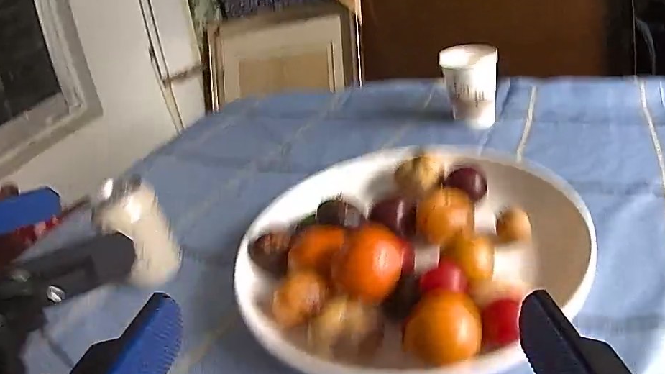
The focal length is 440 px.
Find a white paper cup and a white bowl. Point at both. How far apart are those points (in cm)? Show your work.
White paper cup: pixel (469, 83), depth ≈ 50.5 cm
White bowl: pixel (558, 231), depth ≈ 29.7 cm
Offset across the image ≈ 14.9 cm
Depth offset = 50.5 − 29.7 = 20.8 cm
Straight-line distance = √(offset across the image² + depth offset²) = √(14.9² + 20.8²) = 25.6 cm
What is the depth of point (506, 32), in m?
1.220
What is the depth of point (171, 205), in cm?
49.7
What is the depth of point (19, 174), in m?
1.099
